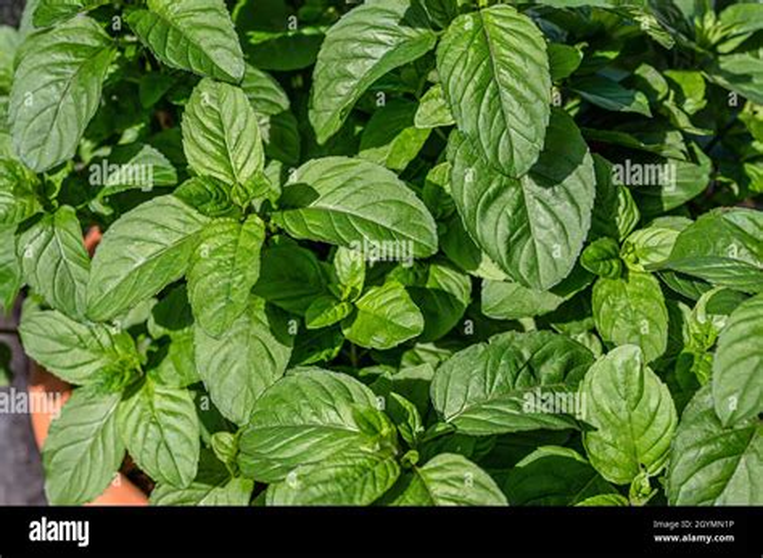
will need to grip the green leaf seen at [528, 206], how wide is it
Answer:
1.7 in wide.
What's the depth of the green leaf seen at [528, 206] in this frame?
Answer:
It's roughly 19.3 in from the lens.
